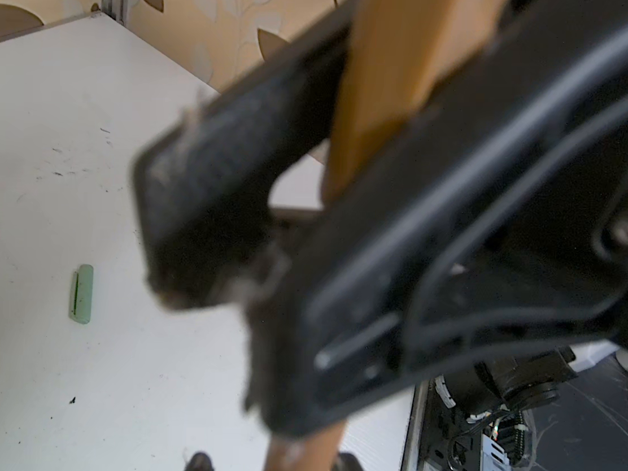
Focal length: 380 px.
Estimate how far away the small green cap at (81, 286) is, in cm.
36.7
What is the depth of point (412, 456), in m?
0.398
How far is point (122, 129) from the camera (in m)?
0.515
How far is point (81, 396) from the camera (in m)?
0.317
